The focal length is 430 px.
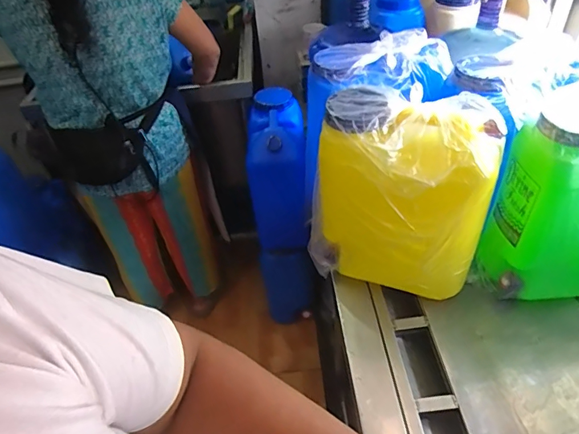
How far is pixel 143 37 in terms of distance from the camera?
1114mm

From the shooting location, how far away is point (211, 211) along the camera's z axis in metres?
1.833

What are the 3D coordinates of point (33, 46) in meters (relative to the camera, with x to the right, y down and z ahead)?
(-0.638, -0.425, 1.066)

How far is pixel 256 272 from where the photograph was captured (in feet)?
6.313

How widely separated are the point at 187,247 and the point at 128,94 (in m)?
0.617

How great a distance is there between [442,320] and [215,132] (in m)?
1.010

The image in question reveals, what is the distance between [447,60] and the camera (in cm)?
99.7

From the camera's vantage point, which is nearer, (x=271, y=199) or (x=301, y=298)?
(x=271, y=199)

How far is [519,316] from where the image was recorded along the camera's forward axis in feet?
3.107

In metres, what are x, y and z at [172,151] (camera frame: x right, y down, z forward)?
(-0.354, -0.200, 1.298)

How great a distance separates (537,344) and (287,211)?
29.29 inches

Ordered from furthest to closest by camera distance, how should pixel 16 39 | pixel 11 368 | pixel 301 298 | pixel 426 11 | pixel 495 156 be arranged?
pixel 301 298, pixel 426 11, pixel 16 39, pixel 495 156, pixel 11 368

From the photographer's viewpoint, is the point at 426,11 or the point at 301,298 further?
the point at 301,298

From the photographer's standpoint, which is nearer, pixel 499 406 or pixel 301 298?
pixel 499 406

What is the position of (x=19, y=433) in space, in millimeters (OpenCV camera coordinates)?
(-119, 95, 188)

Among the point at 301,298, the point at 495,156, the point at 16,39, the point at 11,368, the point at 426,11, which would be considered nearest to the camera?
the point at 11,368

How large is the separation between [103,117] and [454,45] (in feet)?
3.215

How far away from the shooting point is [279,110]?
1350 mm

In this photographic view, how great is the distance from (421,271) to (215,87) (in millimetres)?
906

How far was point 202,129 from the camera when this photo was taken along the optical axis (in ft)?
5.017

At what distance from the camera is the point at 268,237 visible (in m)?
1.456

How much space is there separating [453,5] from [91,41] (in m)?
1.066

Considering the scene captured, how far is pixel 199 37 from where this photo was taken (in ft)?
3.966
